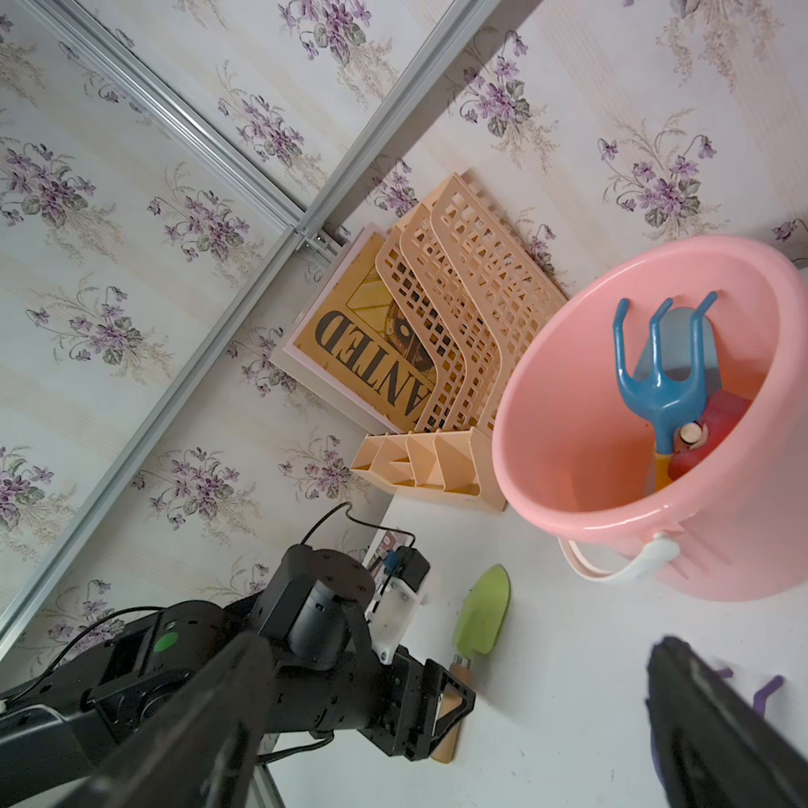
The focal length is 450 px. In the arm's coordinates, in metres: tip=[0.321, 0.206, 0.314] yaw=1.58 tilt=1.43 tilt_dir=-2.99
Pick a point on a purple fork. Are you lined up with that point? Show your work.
Purple fork: pixel (772, 686)
Going straight down, the gripper lands: right of the image
Offset right in the image ≈ -0.006 m
Offset up in the image ≈ 0.083 m
Image right, in the arm's axes = (cos(yaw), sin(yaw)) = (cos(1.58), sin(1.58)) = (-0.009, 1.000)
Image up, in the arm's axes = (-sin(yaw), cos(yaw)) = (-1.000, -0.009)
Move = offset right × image right + offset up × image up = -0.006 × (-0.009, 1.000) + 0.083 × (-1.000, -0.009) = (-0.083, -0.007) m
Goal = tip + move = (0.321, 0.206) + (-0.083, -0.007) = (0.238, 0.199) m
Length of the move = √((-0.083)² + (-0.007)²) = 0.083 m
Lined up (within 0.02 m)? 0.083 ≥ 0.02, so no
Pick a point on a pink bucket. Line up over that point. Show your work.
Pink bucket: pixel (776, 546)
Going straight down, the gripper lands: right of the image
Offset right in the image ≈ 0.043 m (as if seen from straight overhead; perspective puts the point's pixel left of the landing spot)
Offset up in the image ≈ 0.130 m
Image right, in the arm's axes = (cos(yaw), sin(yaw)) = (cos(1.58), sin(1.58)) = (-0.009, 1.000)
Image up, in the arm's axes = (-sin(yaw), cos(yaw)) = (-1.000, -0.009)
Move = offset right × image right + offset up × image up = 0.043 × (-0.009, 1.000) + 0.130 × (-1.000, -0.009) = (-0.130, 0.042) m
Goal = tip + move = (0.321, 0.206) + (-0.130, 0.042) = (0.191, 0.248) m
Length of the move = √((-0.130)² + 0.042²) = 0.137 m
Lined up already (within 0.02 m)? 0.137 ≥ 0.02, so no
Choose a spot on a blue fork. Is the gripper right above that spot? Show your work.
Blue fork: pixel (654, 392)
Going straight down, the gripper lands: right of the image
Offset right in the image ≈ 0.030 m (as if seen from straight overhead; perspective puts the point's pixel left of the landing spot)
Offset up in the image ≈ 0.244 m
Image right, in the arm's axes = (cos(yaw), sin(yaw)) = (cos(1.58), sin(1.58)) = (-0.009, 1.000)
Image up, in the arm's axes = (-sin(yaw), cos(yaw)) = (-1.000, -0.009)
Move = offset right × image right + offset up × image up = 0.030 × (-0.009, 1.000) + 0.244 × (-1.000, -0.009) = (-0.244, 0.028) m
Goal = tip + move = (0.321, 0.206) + (-0.244, 0.028) = (0.077, 0.234) m
Length of the move = √((-0.244)² + 0.028²) = 0.246 m
Lined up (within 0.02 m)? 0.246 ≥ 0.02, so no
